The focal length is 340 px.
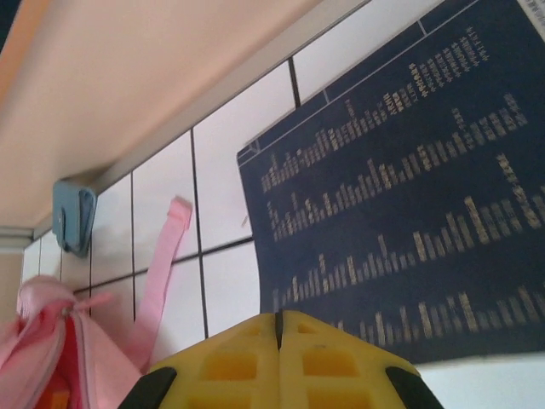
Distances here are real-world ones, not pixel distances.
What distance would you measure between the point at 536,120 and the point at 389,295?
7.7 centimetres

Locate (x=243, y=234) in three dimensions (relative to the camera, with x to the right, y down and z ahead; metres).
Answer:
(-0.017, 0.016, 0.207)

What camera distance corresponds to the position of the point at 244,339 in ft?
0.24

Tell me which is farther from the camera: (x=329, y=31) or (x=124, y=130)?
(x=124, y=130)

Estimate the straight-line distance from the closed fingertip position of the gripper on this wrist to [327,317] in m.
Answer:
0.06

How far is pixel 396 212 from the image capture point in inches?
5.25

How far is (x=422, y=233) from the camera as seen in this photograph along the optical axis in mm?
125

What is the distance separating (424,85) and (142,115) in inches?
9.56

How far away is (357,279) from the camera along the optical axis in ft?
0.46

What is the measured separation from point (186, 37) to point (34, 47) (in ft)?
0.33

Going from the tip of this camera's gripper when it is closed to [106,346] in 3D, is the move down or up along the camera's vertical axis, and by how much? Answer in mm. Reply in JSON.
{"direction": "down", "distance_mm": 70}

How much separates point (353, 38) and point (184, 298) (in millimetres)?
196

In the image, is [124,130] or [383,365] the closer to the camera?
[383,365]

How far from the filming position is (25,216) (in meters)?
0.52

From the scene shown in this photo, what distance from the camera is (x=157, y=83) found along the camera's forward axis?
0.26 m

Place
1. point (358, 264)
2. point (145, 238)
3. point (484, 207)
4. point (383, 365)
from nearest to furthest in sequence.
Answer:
point (383, 365) → point (484, 207) → point (358, 264) → point (145, 238)

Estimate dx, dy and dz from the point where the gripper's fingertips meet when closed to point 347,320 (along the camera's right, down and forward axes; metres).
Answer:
(0.029, 0.012, 0.045)

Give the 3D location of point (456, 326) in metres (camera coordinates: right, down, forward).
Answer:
(0.062, 0.040, 0.112)

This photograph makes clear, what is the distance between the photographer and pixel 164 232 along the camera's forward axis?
268mm

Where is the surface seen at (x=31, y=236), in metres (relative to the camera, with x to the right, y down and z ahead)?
(-0.433, 0.051, 0.600)

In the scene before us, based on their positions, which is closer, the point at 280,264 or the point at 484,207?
the point at 484,207

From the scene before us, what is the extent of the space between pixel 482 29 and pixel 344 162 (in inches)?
2.81

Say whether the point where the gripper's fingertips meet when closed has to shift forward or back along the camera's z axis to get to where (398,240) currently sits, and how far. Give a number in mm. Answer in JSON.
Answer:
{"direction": "forward", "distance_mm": 37}

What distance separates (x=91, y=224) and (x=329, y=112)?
0.31 meters

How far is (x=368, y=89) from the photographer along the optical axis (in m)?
0.15

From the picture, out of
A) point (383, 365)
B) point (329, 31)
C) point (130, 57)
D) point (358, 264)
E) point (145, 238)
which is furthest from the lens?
point (145, 238)

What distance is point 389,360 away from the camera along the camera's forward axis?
6.4 cm
